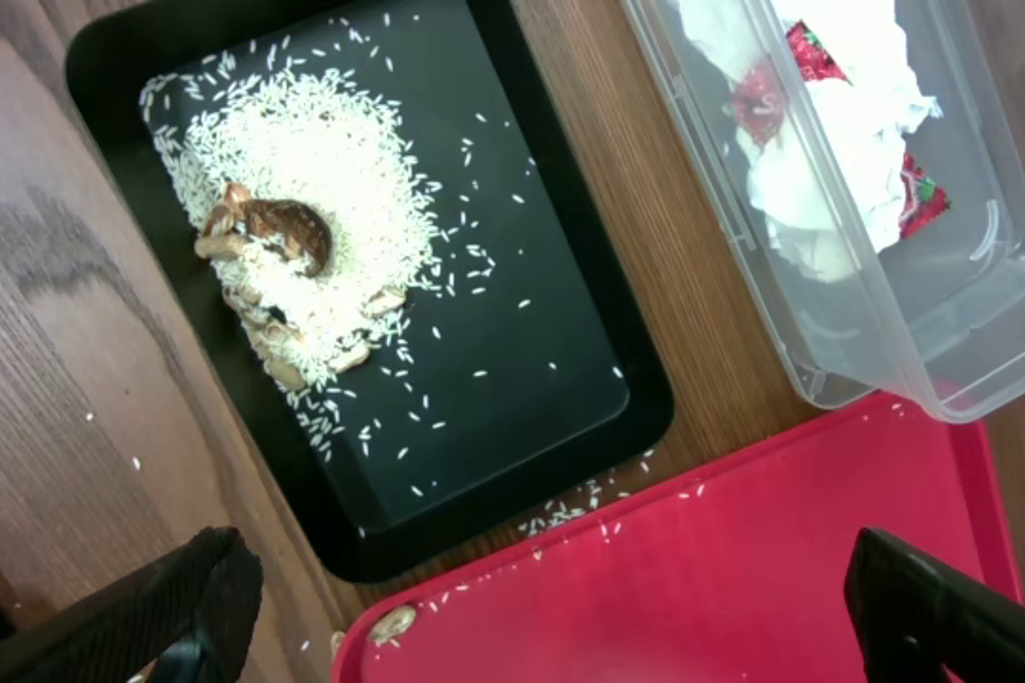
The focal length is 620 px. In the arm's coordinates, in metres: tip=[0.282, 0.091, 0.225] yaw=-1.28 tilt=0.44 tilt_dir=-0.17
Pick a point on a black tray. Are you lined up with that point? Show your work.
Black tray: pixel (545, 425)
Where the gripper would land: (460, 376)
Offset right in the picture: about 0.046 m
Offset up in the picture: about -0.028 m
Picture right, in the arm's axes = (cos(yaw), sin(yaw)) = (cos(-1.28), sin(-1.28)) = (0.287, -0.958)
Picture up, in the arm's axes = (-sin(yaw), cos(yaw)) = (0.958, 0.287)
Move = offset right * picture right + offset up * picture up = 0.046 * (0.287, -0.958) + (-0.028) * (0.958, 0.287) = (-0.014, -0.052) m
Target = tip + move = (0.282, 0.091) + (-0.014, -0.052) = (0.268, 0.039) m
Length of the move = sqrt((-0.014)^2 + (-0.052)^2) = 0.054 m
Lined up (within 0.02 m)? 0.054 >= 0.02, so no
